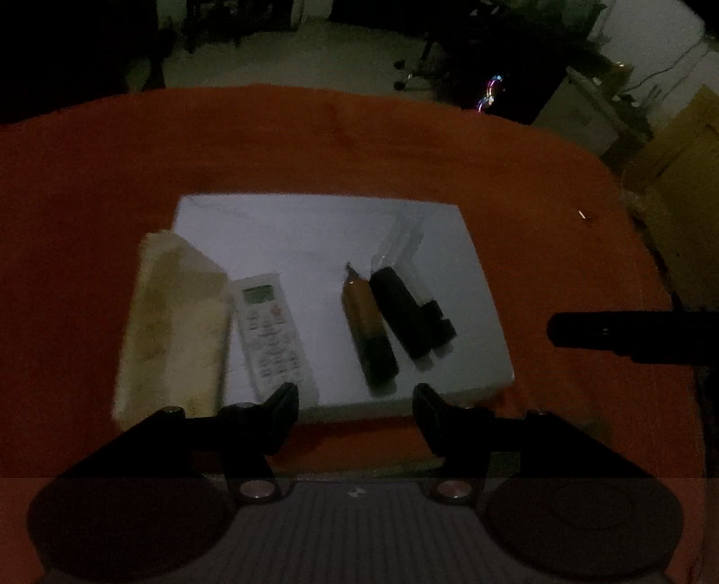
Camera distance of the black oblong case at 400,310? 0.305 metres.
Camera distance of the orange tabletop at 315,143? 0.465 metres.
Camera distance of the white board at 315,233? 0.349 metres.
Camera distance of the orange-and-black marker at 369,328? 0.289 metres.
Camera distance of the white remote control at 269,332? 0.273 metres.
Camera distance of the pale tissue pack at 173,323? 0.233 metres.
